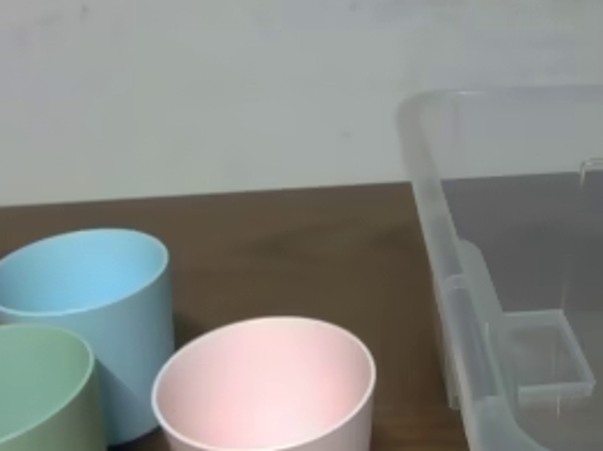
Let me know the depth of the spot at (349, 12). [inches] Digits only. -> 21.4
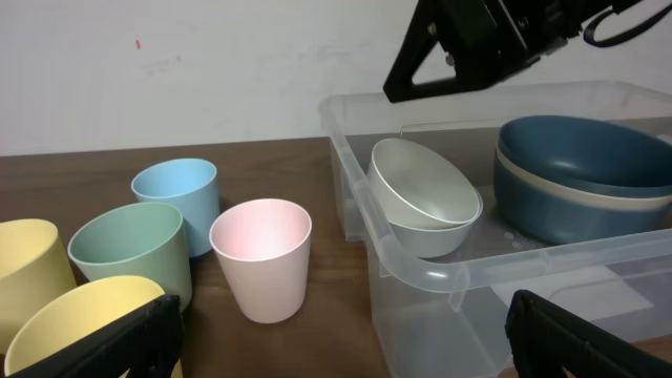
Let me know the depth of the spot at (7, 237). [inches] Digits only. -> 10.5
